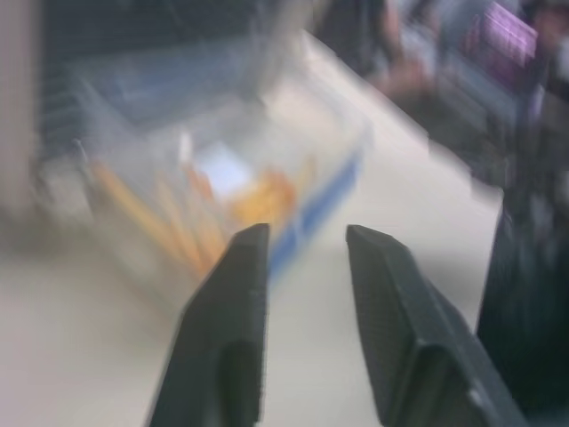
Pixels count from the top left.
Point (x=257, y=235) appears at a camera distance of 8.5 centimeters.
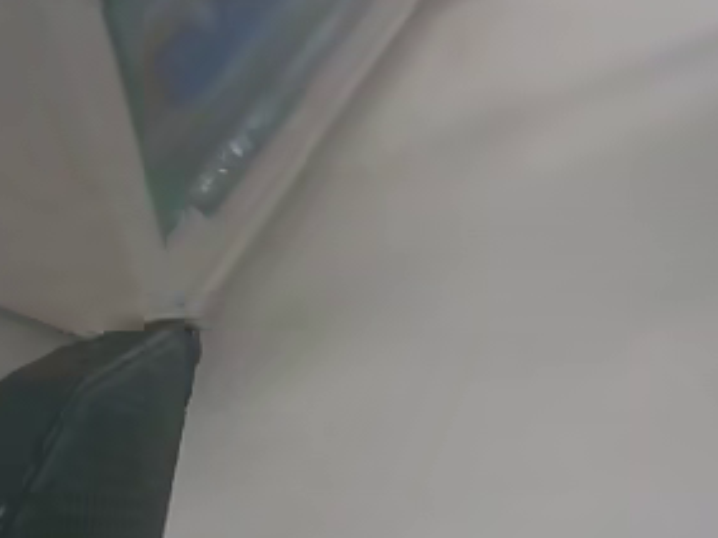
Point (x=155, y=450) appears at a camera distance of 9.0 centimeters.
